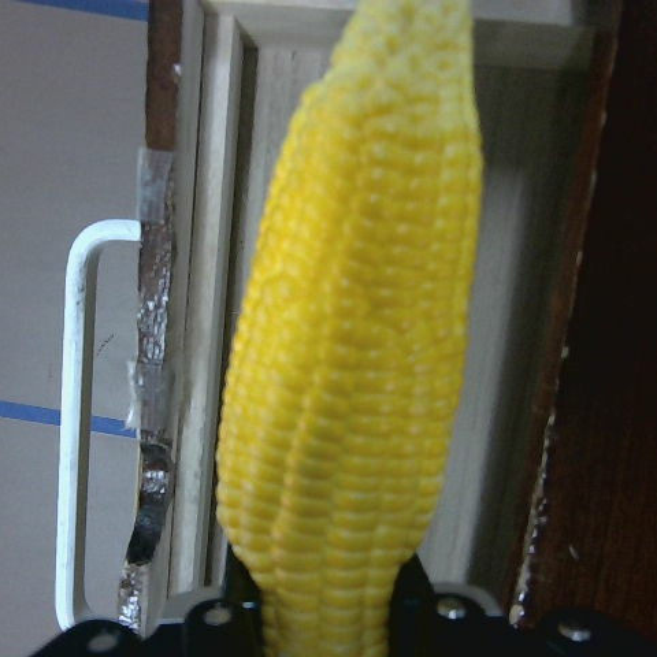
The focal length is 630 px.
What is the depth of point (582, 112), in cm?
16.5
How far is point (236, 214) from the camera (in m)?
0.171
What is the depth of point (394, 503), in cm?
12.1
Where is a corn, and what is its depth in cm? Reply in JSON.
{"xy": [345, 377], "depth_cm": 11.5}
